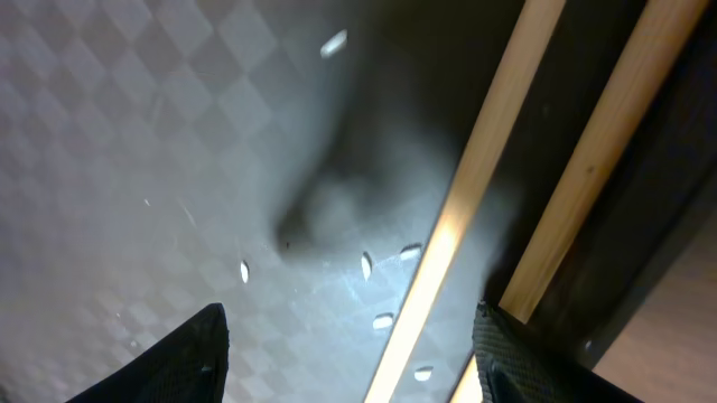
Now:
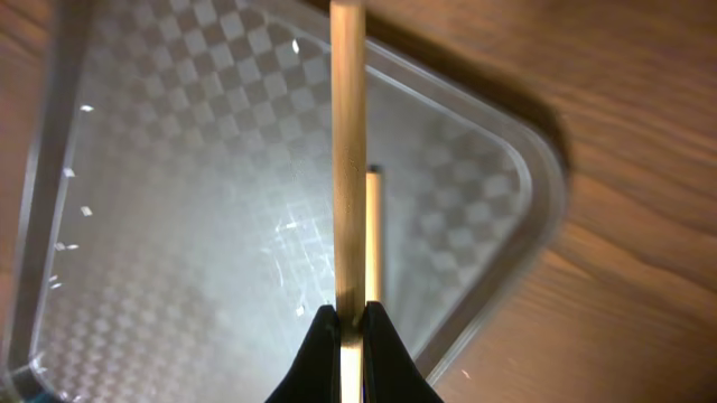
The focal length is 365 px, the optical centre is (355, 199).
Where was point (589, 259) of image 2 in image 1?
out of view
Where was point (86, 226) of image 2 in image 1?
[42, 217]
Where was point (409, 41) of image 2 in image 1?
out of view
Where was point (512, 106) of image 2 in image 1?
out of view
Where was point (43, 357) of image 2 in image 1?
out of view
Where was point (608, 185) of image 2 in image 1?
out of view
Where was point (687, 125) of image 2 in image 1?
out of view
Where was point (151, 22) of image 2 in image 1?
out of view
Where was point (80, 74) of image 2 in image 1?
out of view
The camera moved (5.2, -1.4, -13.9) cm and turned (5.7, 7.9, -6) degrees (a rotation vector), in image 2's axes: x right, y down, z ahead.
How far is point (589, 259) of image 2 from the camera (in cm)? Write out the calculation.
Match in image 1: out of view, so can't triangulate
Estimated depth ≈ 20.0 cm
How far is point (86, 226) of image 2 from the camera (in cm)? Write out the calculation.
Match in image 1: (42, 217)
Lens distortion: small
Corrected for the turn = (42, 217) rotated by (-5.7, -7.9, 6) degrees = (-62, 218)
Shift in x = -62 − 86 = -148 px
Pixels from centre = -62 − 355 = -417 px
Depth = (focal length × move right − pixels from centre × move ahead) ÷ shift = (365 × 5.2 − (-417) × (-13.9)) ÷ (-148) = (1898 − 5796.3) ÷ (-148) = -3898.3 ÷ (-148) = 26.3 cm
